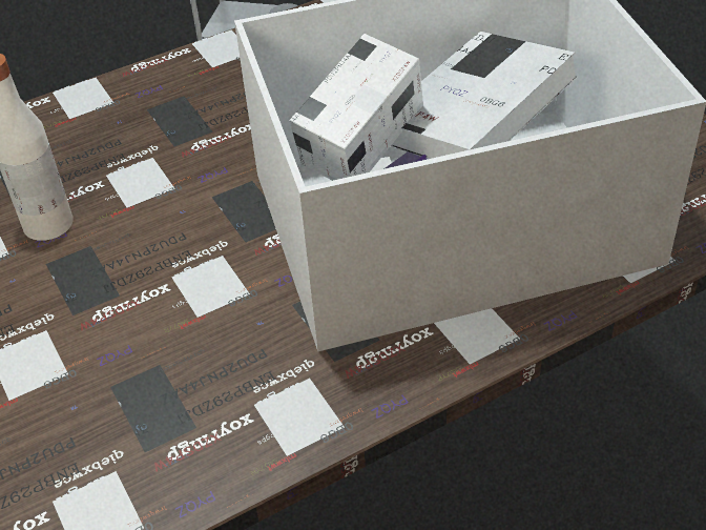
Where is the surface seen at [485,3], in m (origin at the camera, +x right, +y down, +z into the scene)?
(0.154, -0.302, 1.205)

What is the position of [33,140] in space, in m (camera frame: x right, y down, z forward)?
(-0.350, -0.136, 1.137)

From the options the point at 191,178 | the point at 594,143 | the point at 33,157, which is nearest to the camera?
the point at 594,143

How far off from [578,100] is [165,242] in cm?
52.5

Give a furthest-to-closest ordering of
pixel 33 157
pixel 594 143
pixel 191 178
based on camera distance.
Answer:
1. pixel 191 178
2. pixel 33 157
3. pixel 594 143

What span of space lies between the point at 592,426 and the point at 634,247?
107.9 cm

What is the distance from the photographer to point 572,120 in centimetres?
130.2

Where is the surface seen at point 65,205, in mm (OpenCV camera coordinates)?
(-338, -70, 1224)

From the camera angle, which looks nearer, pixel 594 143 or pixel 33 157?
pixel 594 143

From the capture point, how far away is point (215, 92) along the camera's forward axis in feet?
4.66

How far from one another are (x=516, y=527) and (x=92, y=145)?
1.10 metres

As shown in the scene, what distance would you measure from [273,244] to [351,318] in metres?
0.18

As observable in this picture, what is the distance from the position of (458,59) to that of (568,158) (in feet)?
0.78

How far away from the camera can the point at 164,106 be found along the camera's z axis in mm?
1403

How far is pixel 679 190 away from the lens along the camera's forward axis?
1.07 m

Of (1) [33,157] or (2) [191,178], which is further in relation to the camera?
(2) [191,178]

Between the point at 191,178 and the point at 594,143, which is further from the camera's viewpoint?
the point at 191,178

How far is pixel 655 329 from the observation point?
2.29 m

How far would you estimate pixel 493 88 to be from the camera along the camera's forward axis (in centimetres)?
111.4

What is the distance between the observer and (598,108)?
1218mm

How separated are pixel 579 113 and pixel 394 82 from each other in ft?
1.08

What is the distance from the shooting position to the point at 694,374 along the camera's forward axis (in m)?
2.20

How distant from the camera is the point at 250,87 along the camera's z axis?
113.4 centimetres
